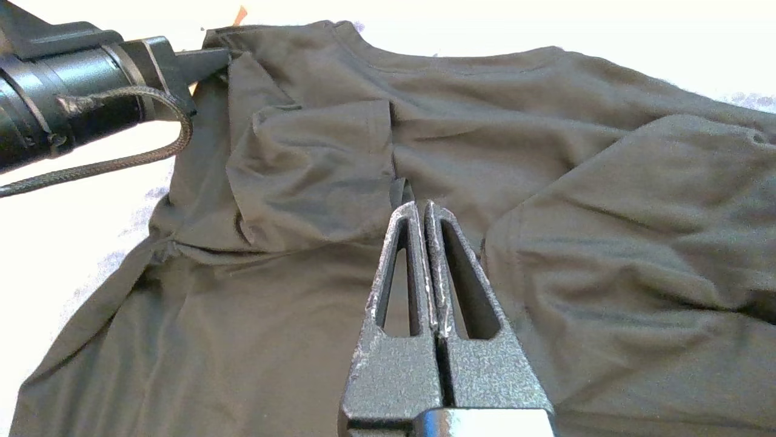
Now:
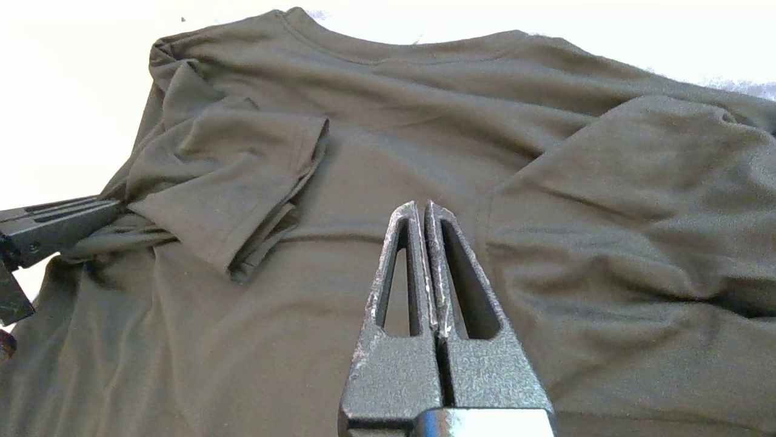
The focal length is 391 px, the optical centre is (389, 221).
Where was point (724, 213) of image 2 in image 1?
[751, 228]
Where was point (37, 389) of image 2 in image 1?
[83, 378]
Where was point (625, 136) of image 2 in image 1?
[653, 153]
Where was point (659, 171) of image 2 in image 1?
[687, 187]
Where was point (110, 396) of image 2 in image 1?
[152, 387]
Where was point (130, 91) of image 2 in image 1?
hidden
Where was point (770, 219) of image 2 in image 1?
out of view
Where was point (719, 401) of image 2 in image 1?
[748, 406]
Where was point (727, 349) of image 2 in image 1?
[755, 356]
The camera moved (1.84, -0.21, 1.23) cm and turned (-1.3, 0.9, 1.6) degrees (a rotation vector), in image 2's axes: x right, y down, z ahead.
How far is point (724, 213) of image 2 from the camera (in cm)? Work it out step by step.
Match in image 1: (751, 228)
Lens distortion: too large to triangulate
Estimated depth ≈ 17.7 cm
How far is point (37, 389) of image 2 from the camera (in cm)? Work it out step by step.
Match in image 1: (83, 378)
Lens distortion: small
Corrected for the turn = (83, 378) rotated by (1.3, -0.9, -1.6) degrees = (80, 378)
Disparity in x = 80 - 37 = 43 px
Pixels from centre = 80 - 389 = -309 px
Depth = (focal length · move right - pixels from centre · move ahead) / disparity = (391 · 1.84 - (-309) · 1.23) / 43 = (719.44 - (-380.07)) / 43 = 1099.51 / 43 = 25.6 cm
